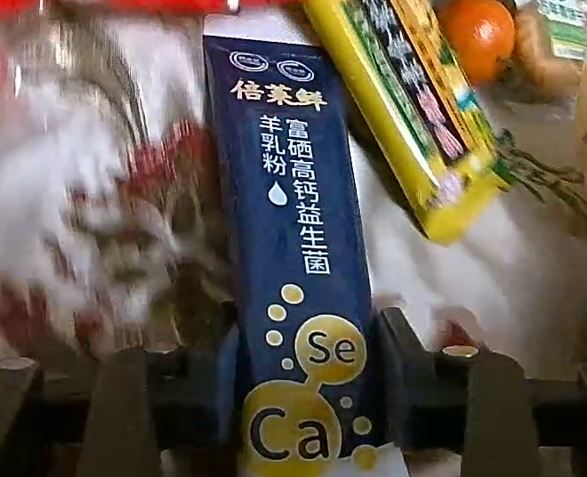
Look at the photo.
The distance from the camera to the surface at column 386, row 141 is 20.5 cm.
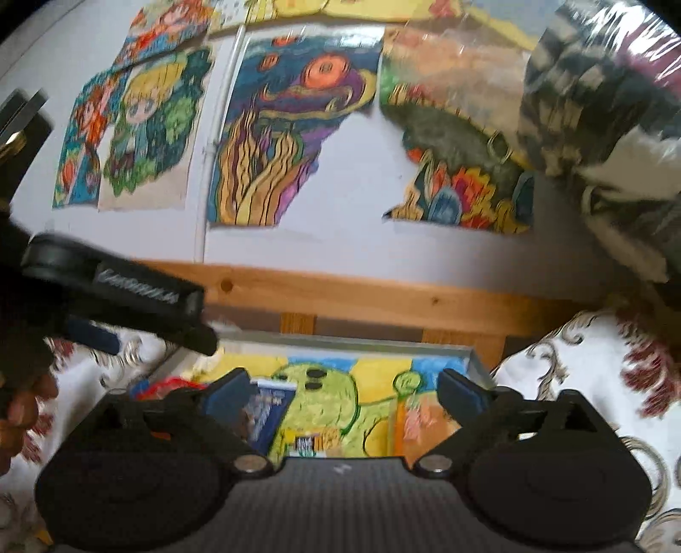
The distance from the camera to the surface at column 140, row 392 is 26.2 cm.
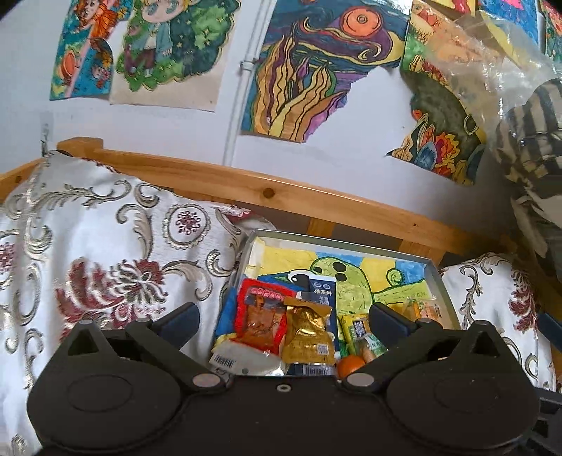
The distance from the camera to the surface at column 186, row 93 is 42.9 cm.
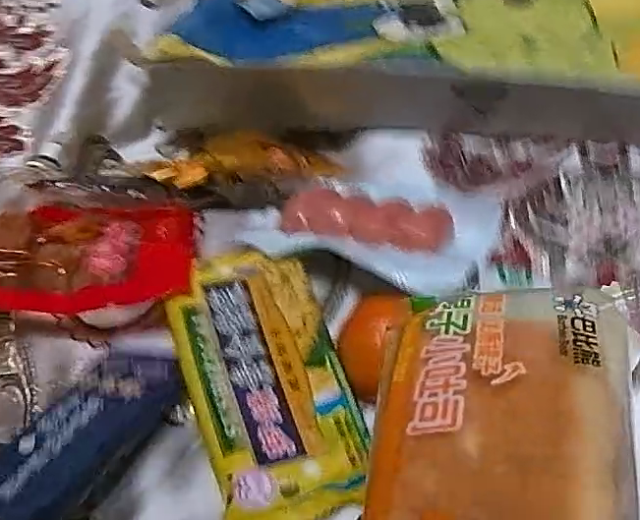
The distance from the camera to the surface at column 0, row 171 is 33.8 cm.
